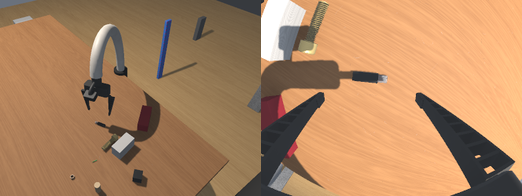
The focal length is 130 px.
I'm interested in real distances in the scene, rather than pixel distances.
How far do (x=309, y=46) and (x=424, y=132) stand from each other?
26.1cm

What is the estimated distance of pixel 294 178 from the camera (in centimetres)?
145.4

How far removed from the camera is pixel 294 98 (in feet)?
0.690

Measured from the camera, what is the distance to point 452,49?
0.223m

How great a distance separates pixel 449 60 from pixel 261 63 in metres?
0.384

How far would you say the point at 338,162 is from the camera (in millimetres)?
264

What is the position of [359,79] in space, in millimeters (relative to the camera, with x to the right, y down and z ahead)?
(-50, -29, 206)

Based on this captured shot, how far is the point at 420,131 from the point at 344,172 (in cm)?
20.3

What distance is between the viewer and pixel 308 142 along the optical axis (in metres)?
0.241

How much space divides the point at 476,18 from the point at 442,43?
4.44 inches

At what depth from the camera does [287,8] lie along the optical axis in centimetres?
11.9

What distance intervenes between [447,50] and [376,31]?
5.14 inches

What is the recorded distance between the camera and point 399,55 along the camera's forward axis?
0.215 meters

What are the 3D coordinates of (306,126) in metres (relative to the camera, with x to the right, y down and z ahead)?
(-0.171, 0.064, 0.231)

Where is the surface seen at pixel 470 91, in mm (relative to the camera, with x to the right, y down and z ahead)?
(170, -9, 253)

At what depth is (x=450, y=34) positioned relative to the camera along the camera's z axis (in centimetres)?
21.5

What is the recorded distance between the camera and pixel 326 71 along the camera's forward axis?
20.6 cm
